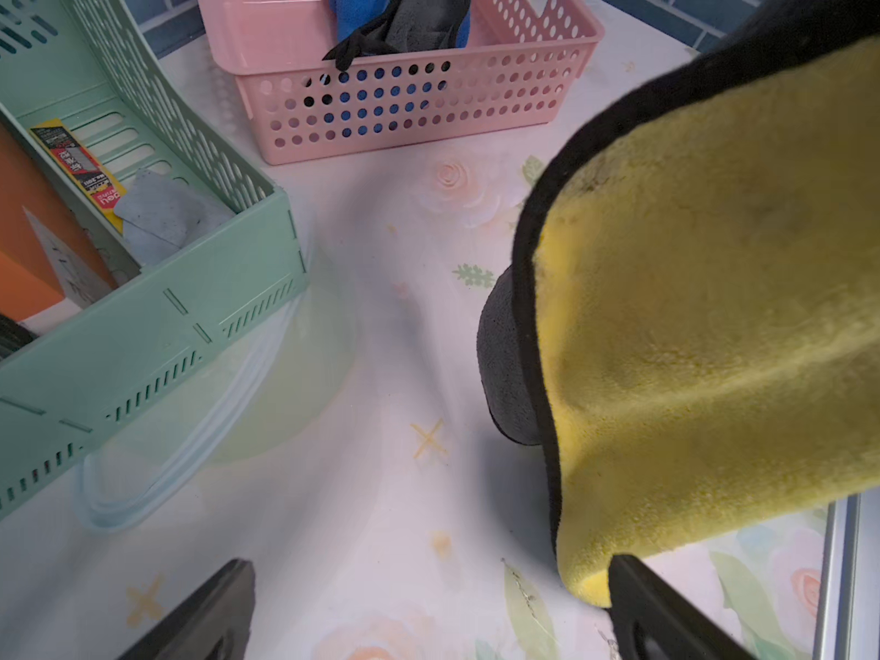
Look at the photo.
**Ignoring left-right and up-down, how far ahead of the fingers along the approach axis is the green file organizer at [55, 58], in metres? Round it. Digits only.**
0.29

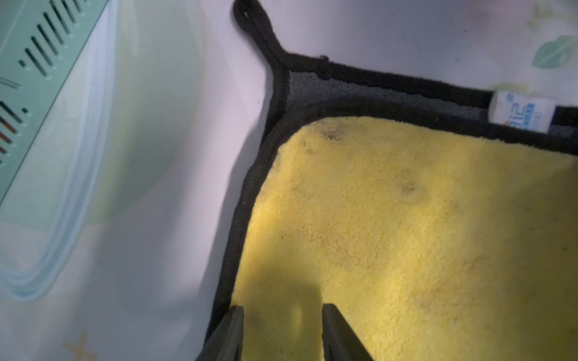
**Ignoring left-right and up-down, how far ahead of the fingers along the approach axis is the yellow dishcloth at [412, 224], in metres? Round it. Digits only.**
0.02

